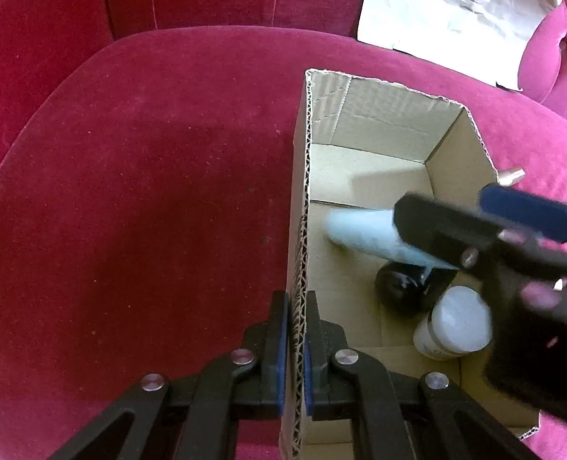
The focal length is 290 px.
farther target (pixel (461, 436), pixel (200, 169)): pixel (200, 169)
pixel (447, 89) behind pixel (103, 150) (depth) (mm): 89
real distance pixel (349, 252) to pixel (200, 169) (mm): 120
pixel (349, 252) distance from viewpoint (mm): 177
